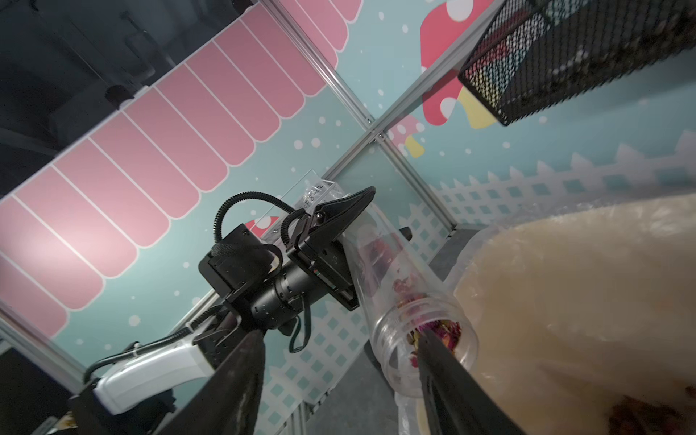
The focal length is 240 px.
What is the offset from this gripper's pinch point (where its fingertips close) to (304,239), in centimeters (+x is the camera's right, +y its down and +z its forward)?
(-3.9, -2.4, 15.0)

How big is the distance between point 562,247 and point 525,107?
0.465 ft

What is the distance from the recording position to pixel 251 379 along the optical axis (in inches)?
3.41

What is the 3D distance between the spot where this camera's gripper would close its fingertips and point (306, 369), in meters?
0.793

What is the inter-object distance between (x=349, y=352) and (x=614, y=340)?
70.2 cm

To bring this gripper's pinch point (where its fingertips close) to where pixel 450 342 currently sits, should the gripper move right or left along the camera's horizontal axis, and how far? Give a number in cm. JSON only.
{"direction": "right", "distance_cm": 5.8}

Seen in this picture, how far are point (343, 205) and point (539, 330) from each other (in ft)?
0.745

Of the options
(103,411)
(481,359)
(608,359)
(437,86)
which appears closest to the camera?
(481,359)

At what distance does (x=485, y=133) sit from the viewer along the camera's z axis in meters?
0.535

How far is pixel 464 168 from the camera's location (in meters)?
0.656

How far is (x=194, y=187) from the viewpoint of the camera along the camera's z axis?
0.696m

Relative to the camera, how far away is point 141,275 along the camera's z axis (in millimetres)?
659

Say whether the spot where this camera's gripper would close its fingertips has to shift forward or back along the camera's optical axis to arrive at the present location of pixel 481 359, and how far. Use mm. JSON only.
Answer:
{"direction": "forward", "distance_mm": 108}

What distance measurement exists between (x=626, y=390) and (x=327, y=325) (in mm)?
655

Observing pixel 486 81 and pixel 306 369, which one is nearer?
pixel 486 81

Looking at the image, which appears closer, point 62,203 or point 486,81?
point 486,81

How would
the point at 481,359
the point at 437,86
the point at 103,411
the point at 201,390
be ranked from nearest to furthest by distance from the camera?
the point at 201,390 → the point at 481,359 → the point at 103,411 → the point at 437,86

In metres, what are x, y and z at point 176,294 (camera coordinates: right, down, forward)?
(-0.463, 0.218, 0.677)

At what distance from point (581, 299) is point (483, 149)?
0.426 meters

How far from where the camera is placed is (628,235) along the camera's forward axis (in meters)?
0.185

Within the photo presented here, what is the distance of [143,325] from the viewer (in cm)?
65.6

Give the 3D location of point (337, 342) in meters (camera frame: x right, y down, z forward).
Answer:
(-0.016, 0.399, 0.789)

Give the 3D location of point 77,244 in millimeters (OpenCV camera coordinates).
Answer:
(-683, 82, 625)

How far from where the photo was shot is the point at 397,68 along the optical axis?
59.1 cm

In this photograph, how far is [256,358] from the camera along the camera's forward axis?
9.0 centimetres

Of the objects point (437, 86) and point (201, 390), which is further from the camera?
point (437, 86)

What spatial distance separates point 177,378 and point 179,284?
0.446 metres
